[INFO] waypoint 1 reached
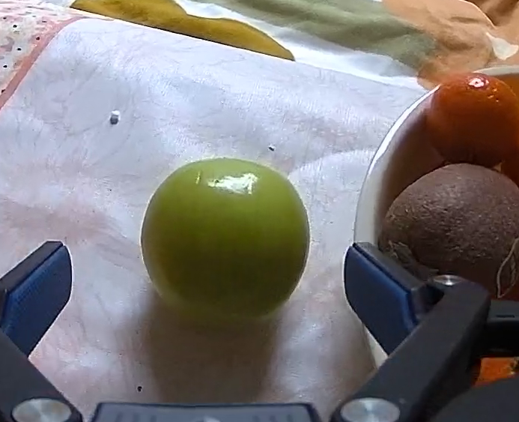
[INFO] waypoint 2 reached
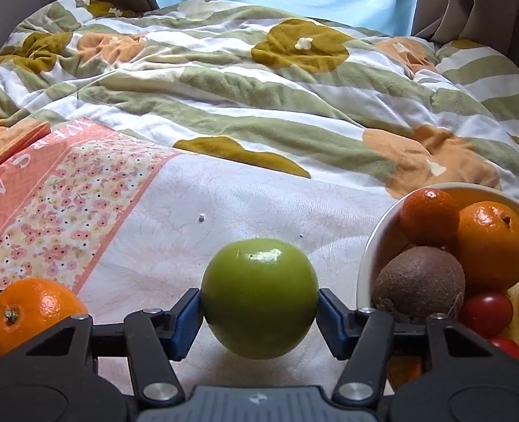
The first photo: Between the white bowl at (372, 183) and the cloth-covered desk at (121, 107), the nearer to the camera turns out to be the white bowl.
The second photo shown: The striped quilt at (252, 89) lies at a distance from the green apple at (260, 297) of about 25 inches.
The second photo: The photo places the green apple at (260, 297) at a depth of 5 inches.
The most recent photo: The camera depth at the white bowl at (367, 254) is 7 inches.
